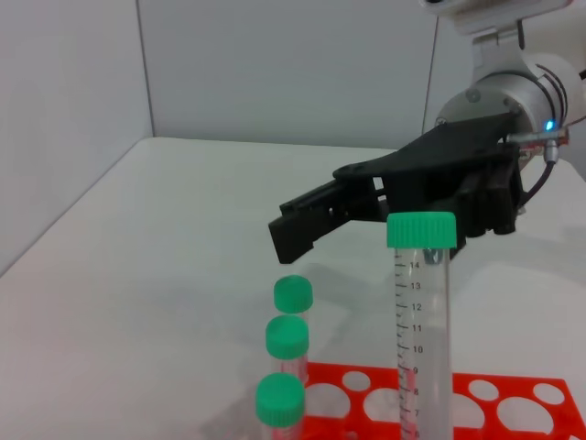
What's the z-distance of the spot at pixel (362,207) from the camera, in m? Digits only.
0.306
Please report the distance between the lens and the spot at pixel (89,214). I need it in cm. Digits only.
58.9
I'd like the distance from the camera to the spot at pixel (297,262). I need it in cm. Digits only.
52.1
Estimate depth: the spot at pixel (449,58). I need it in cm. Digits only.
70.6
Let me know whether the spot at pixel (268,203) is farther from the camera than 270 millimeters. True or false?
true
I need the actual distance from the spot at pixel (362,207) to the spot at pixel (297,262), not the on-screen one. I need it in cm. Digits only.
22.2
